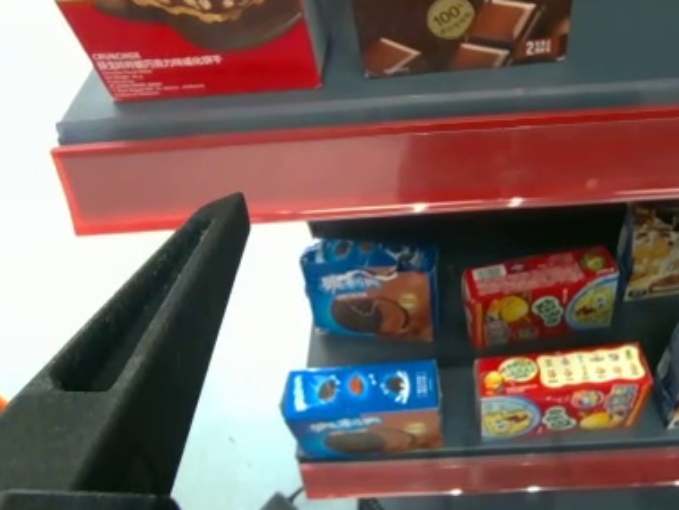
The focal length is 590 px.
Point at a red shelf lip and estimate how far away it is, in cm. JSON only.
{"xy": [573, 157], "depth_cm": 24.1}
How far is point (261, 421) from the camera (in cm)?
121.4
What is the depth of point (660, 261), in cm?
57.7
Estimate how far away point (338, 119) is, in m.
0.242
